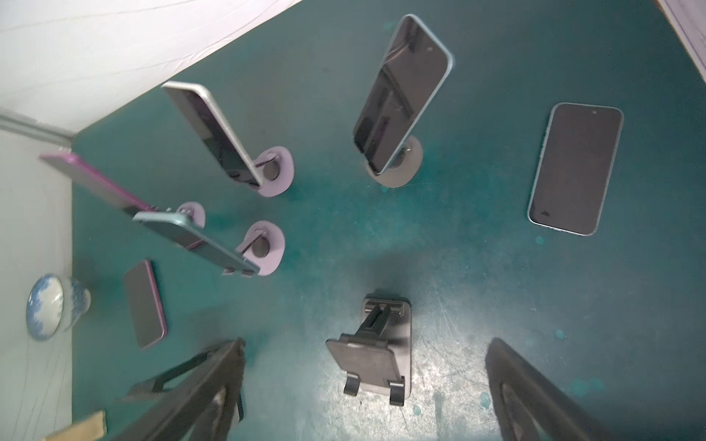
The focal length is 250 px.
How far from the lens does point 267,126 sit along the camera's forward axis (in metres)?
0.46

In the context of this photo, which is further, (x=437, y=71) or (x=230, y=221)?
(x=230, y=221)

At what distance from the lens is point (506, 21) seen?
0.36m

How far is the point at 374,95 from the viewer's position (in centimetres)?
29.4

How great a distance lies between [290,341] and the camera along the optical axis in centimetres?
39.1

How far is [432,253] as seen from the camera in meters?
0.34

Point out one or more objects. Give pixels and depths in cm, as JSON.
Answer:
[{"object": "blue-edged flat phone", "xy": [576, 168], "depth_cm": 30.3}, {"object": "purple flat phone", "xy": [145, 303], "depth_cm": 48.8}]

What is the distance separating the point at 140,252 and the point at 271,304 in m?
0.34

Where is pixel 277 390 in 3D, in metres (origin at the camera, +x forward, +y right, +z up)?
(0.387, -0.133, -0.257)

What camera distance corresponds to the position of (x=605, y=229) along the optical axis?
291 mm

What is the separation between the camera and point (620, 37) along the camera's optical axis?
0.31 m

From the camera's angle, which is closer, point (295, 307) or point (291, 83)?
point (295, 307)

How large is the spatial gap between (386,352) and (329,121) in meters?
0.34

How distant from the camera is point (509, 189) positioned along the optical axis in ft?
1.07

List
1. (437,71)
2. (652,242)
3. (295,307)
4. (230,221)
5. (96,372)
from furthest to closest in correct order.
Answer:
1. (96,372)
2. (230,221)
3. (295,307)
4. (652,242)
5. (437,71)

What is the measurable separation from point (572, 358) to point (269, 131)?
0.54 meters

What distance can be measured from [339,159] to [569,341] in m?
0.38

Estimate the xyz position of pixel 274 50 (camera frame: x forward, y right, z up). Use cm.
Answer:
(48.5, -17.2, 30.1)
